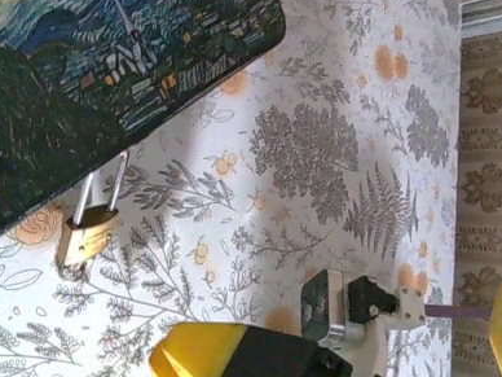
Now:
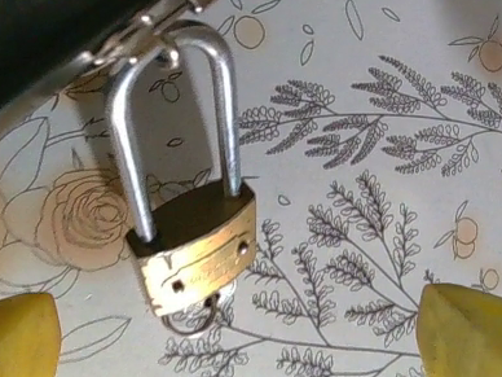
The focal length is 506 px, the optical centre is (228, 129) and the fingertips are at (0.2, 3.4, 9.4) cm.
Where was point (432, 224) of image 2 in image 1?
[187, 245]
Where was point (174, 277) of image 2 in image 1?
[81, 243]
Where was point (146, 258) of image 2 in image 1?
[75, 230]
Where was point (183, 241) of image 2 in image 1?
[90, 225]
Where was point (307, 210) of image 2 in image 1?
[130, 229]
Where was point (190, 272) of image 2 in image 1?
[88, 242]
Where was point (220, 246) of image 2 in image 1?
[101, 232]
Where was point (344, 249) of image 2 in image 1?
[145, 251]
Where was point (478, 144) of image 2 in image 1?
[211, 208]
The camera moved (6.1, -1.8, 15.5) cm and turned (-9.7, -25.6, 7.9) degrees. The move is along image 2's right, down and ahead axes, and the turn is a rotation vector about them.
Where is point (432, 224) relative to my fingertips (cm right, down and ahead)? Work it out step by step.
Same point in image 1: (187, 245)
Lens distortion: small
Corrected for the turn = (187, 245) rotated by (9.7, 25.6, -7.9) degrees = (431, 150)
Parallax in y = 150 - 224 = -74 px
Pixels from centre = 150 - 129 = 21 px
Depth = (focal length * move down - pixels from centre * move ahead) / parallax = (506 * (-1.8) - 21 * 15.5) / (-74) = (-910.8 - 325.5) / (-74) = -1236.3 / (-74) = 16.7 cm
Right of the camera = (x - centre x) * depth / focal length = (432 - 228) * 16.7 / 506 = 6.7 cm
Down from the camera = (y - centre y) * depth / focal length = (224 - 129) * 16.7 / 506 = 3.1 cm
From the fingertips = (right, down, depth) - fingertips = (6.7, 3.1, 16.7) - (0.2, 3.4, 9.4) = (6.5, -0.3, 7.3) cm
Would the fingertips close on that exact spot? no
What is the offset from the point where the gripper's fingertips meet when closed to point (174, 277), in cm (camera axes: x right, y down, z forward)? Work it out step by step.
Same point in image 1: (81, 243)
Lens distortion: small
Corrected for the turn = (81, 243) rotated by (9.7, 25.6, -7.9) degrees = (323, 156)
Parallax in x = 323 - 174 = 149 px
Pixels from centre = 323 - 228 = 95 px
Depth = (focal length * move right - pixels from centre * move ahead) / parallax = (506 * 6.1 - 95 * 15.5) / 149 = (3086.6 - 1472.5) / 149 = 1614.1 / 149 = 10.8 cm
Right of the camera = (x - centre x) * depth / focal length = (174 - 228) * 10.8 / 506 = -1.2 cm
Down from the camera = (y - centre y) * depth / focal length = (277 - 129) * 10.8 / 506 = 3.2 cm
From the fingertips = (right, down, depth) - fingertips = (-1.2, 3.2, 10.8) - (0.2, 3.4, 9.4) = (-1.4, -0.2, 1.4) cm
Would the fingertips close on that exact spot? maybe
